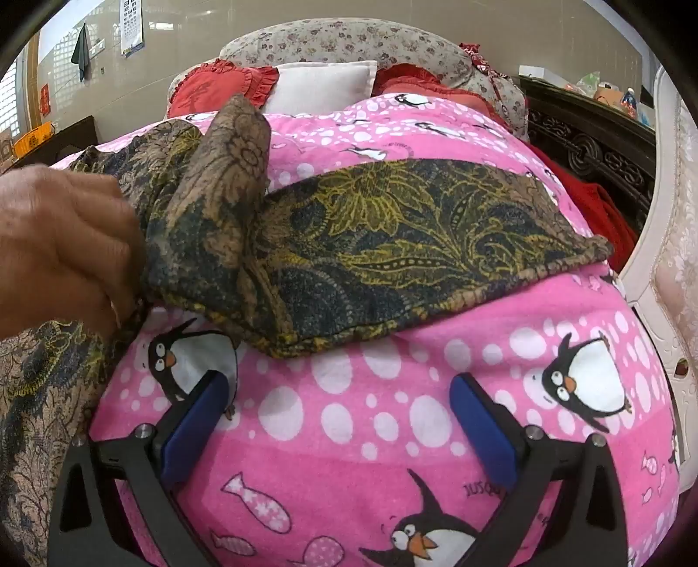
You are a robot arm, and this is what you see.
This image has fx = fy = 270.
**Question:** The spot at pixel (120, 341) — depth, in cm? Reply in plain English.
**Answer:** From the viewpoint of this photo, the spot at pixel (120, 341) is 10.4 centimetres away.

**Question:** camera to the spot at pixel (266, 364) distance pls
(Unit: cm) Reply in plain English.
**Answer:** Relative to the camera, the spot at pixel (266, 364) sits at a depth of 11.1 centimetres.

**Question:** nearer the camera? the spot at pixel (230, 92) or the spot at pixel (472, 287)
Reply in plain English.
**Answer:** Weighing the spot at pixel (230, 92) against the spot at pixel (472, 287) for camera distance, the nearer is the spot at pixel (472, 287).

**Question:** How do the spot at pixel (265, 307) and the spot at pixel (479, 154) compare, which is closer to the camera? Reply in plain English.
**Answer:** Of the spot at pixel (265, 307) and the spot at pixel (479, 154), the camera is closer to the spot at pixel (265, 307).

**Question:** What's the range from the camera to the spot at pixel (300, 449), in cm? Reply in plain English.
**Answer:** From the viewpoint of this photo, the spot at pixel (300, 449) is 8.6 centimetres away.

